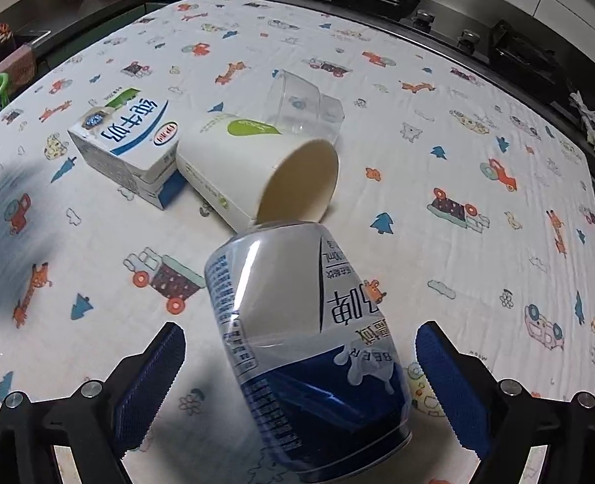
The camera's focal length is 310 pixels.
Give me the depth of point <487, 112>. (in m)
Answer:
About 0.312 meters
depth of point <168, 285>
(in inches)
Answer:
About 6.9 inches
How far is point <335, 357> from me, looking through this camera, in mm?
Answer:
About 115 millimeters
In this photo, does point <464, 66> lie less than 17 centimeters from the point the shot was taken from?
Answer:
No
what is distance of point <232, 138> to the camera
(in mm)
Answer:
About 153 millimeters
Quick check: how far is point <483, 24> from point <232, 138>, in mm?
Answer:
About 991 millimeters
